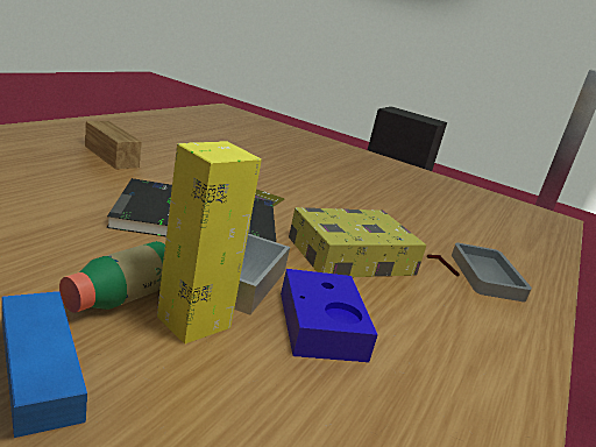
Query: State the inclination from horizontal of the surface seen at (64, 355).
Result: 0°
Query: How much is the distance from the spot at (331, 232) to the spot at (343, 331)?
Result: 6.9 inches
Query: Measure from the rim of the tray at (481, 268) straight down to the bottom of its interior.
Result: 0.5 inches
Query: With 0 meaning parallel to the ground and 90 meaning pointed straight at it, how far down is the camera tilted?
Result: 22°
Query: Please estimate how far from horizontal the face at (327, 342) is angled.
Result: 90°
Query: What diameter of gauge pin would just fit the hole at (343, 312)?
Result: 1.3 inches
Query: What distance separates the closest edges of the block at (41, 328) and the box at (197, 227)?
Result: 3.0 inches
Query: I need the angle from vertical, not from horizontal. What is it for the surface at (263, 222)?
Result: 90°
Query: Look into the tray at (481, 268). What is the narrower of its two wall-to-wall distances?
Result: 2.2 inches
